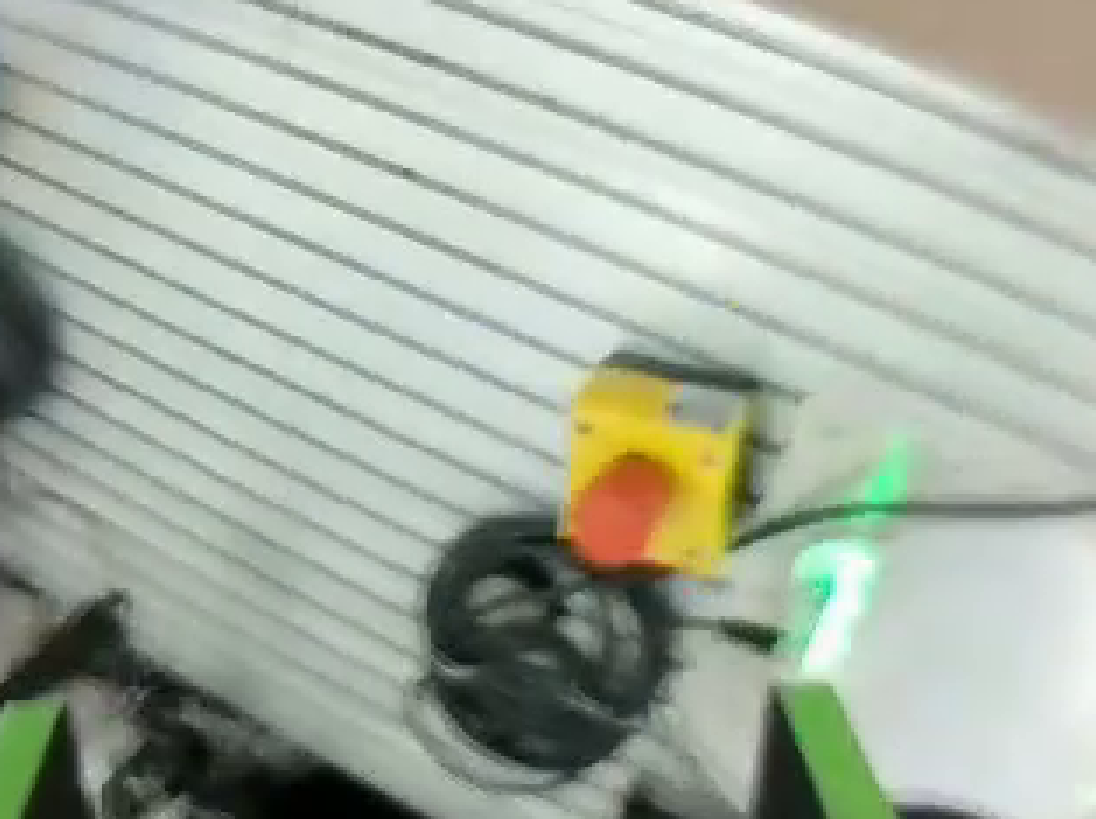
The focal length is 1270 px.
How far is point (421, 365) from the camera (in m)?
0.662
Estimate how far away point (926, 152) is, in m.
0.482
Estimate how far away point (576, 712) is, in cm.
67.4
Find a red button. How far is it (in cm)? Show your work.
Pixel: (625, 502)
Edges: (596, 566), (642, 456)
Apparent size = √((642 - 596)² + (566 - 456)²) = 119 px
Real size ≈ 5.1 cm
Distance from the camera = focal length × real size / apparent size = 1270 × 5.1 / 119 = 54.4 cm
